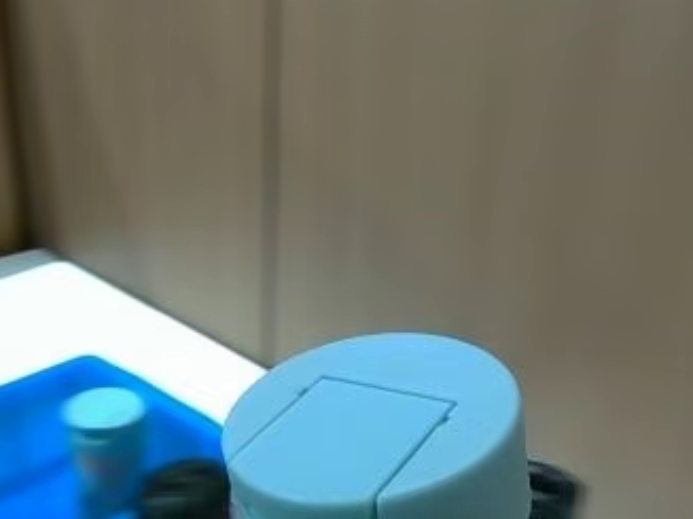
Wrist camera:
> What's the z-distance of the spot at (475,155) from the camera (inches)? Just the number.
21.5
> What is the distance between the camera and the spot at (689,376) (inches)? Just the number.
18.8
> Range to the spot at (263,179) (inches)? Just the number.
27.2
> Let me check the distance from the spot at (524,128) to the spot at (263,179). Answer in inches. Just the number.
9.8
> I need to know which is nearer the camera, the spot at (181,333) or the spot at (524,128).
spot at (524,128)
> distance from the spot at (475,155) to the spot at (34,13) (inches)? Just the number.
20.5
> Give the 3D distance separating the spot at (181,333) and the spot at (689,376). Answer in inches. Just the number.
19.2
